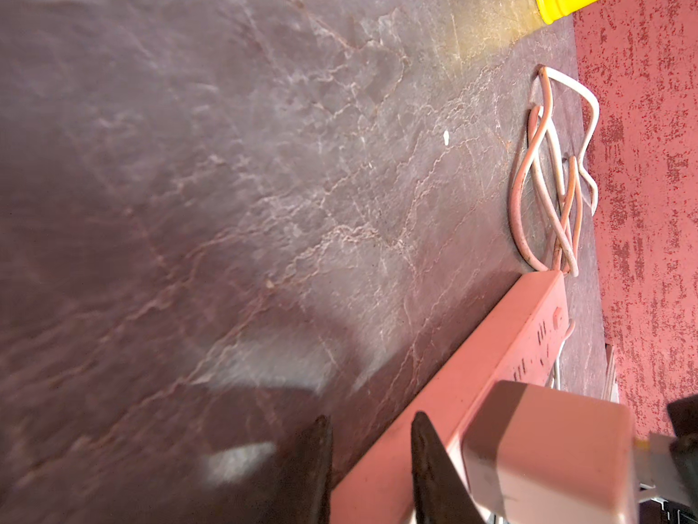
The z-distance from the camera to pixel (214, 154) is 8.0 centimetres.
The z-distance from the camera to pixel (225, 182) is 8.2 centimetres.
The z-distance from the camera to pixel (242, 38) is 8.6 centimetres.
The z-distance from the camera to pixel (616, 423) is 9.3 centimetres.
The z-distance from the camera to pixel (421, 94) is 14.5 centimetres.
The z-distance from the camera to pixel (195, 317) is 7.7 centimetres.
